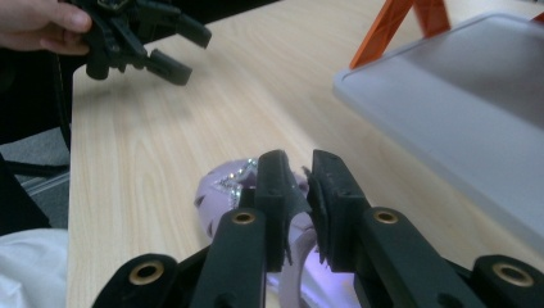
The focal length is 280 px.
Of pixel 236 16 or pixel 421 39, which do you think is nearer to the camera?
pixel 421 39

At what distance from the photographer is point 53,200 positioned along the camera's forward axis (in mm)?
1032

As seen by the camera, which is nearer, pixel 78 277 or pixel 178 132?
pixel 78 277

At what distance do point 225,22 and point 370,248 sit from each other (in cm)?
47.7

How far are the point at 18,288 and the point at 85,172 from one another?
122 mm

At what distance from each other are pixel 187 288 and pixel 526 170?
233mm

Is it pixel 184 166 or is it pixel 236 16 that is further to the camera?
pixel 236 16

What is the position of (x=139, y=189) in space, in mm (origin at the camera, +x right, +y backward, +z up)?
(-110, -232, -29)

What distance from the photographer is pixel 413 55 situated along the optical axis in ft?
0.999

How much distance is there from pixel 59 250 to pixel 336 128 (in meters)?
0.321

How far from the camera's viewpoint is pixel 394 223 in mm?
68

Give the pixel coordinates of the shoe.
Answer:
(225, 189)

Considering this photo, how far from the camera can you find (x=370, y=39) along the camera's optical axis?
278mm

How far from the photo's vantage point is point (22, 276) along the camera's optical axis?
0.905 feet

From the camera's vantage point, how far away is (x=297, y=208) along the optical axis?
3.58 inches

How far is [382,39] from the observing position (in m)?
0.288

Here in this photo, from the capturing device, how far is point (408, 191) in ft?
0.651

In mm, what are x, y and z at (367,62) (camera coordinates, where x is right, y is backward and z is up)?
(103, -298, 98)
